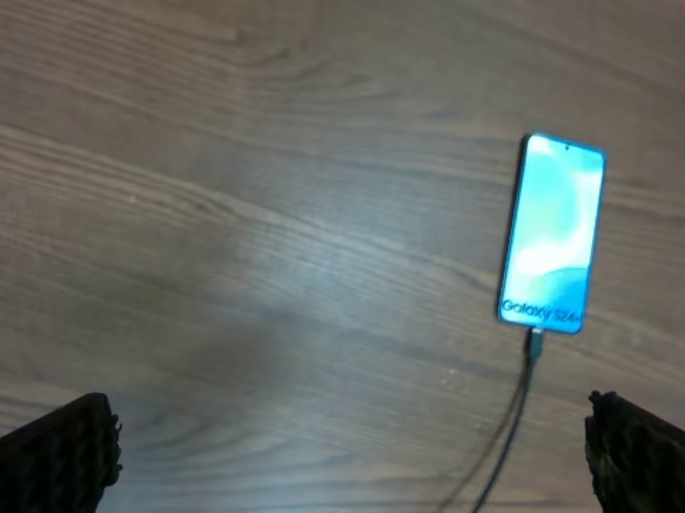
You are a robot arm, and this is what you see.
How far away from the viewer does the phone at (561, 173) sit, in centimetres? 38.2
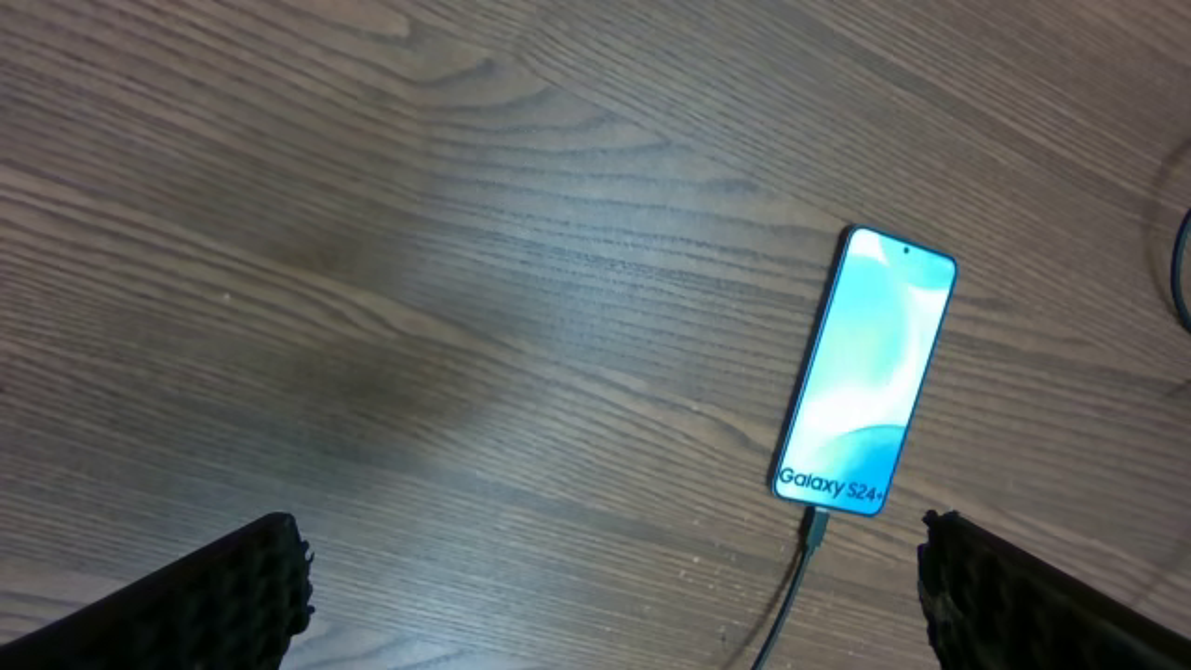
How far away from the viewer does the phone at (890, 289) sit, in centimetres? 33.6
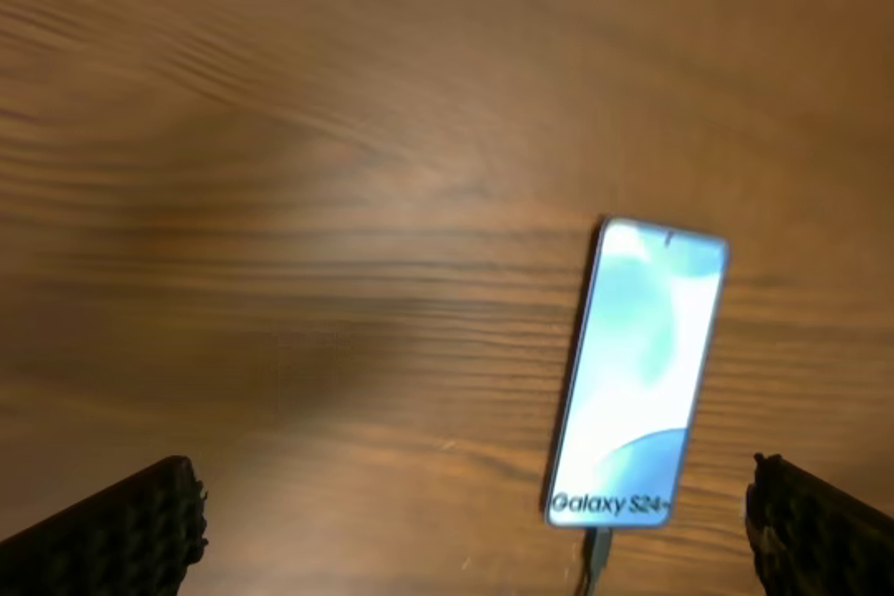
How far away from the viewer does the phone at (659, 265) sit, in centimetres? 26.5
